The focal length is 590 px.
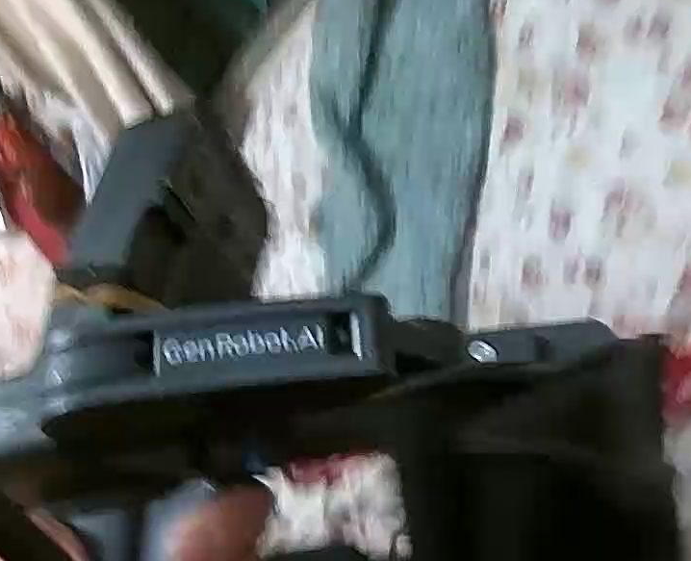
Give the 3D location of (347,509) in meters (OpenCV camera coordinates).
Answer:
(-0.001, 0.197, 0.492)

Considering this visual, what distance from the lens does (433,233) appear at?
62.1 centimetres

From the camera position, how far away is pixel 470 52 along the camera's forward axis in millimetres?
562

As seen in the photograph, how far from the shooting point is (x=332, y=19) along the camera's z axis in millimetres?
665

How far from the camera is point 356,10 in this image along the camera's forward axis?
0.626 metres

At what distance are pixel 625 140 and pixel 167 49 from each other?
4.175 ft

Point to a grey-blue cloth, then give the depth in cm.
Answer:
[412,81], 62.5 cm

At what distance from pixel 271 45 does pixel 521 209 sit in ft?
2.769

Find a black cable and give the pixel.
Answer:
(8, 523)

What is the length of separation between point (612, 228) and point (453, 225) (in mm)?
174

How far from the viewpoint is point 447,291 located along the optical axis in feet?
1.972

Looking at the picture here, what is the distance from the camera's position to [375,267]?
715 millimetres

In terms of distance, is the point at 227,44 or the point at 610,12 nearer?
the point at 610,12

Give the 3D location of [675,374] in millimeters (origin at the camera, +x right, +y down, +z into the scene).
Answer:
(234, 58, 376)

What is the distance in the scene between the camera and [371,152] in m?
0.697

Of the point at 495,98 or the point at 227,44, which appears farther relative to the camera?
the point at 227,44

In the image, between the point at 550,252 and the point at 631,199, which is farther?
the point at 550,252

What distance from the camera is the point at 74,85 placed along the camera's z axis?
4.054 ft

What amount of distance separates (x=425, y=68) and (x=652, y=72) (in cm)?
24.3
